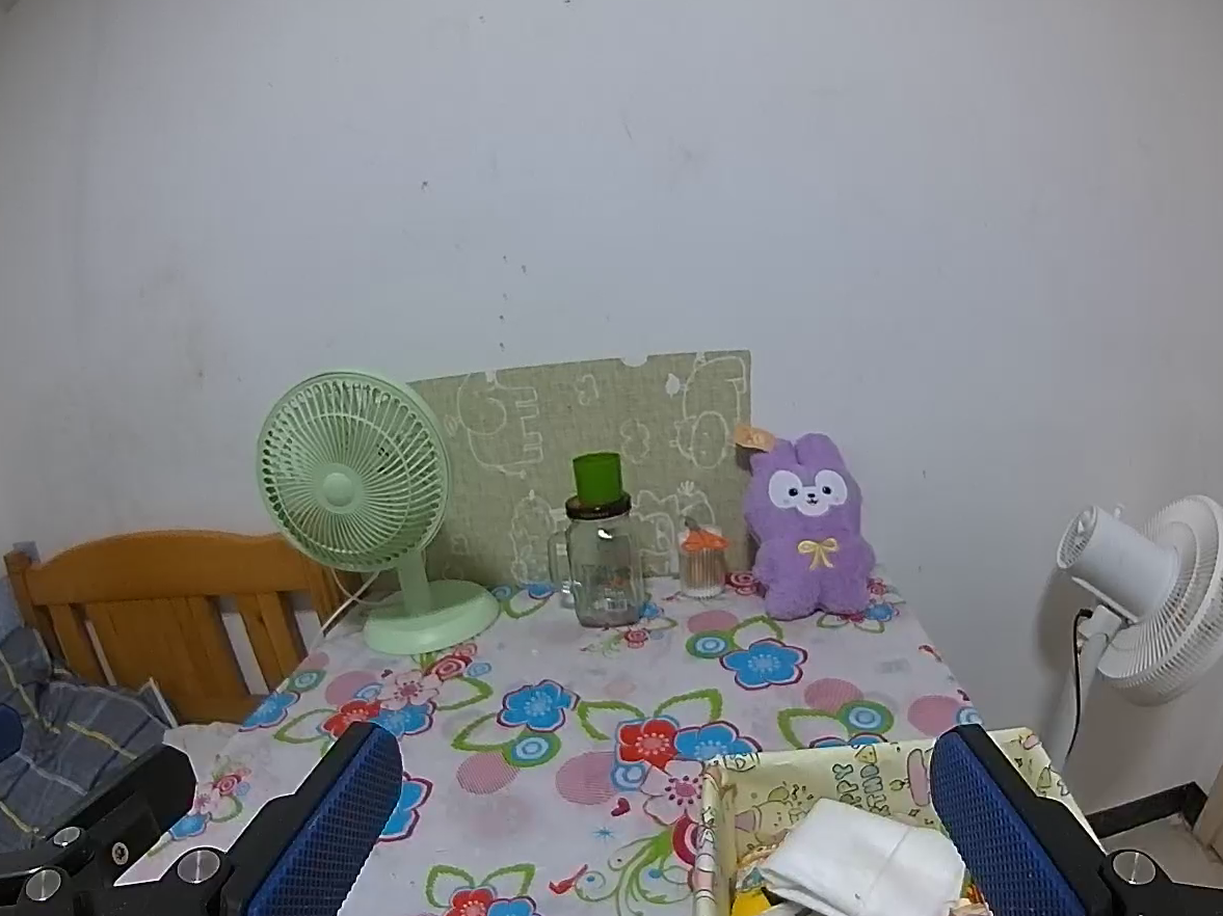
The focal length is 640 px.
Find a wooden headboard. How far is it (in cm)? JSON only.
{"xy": [147, 591], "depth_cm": 83.4}
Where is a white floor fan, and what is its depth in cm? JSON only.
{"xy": [1174, 582], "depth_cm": 61.4}
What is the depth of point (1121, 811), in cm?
104.2
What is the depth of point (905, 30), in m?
0.58
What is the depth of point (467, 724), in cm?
55.1
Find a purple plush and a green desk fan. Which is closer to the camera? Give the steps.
Purple plush: pixel (816, 559), depth: about 68.2 cm
Green desk fan: pixel (354, 465), depth: about 56.6 cm
Comparison: 56.6 < 68.2
Closer: green desk fan
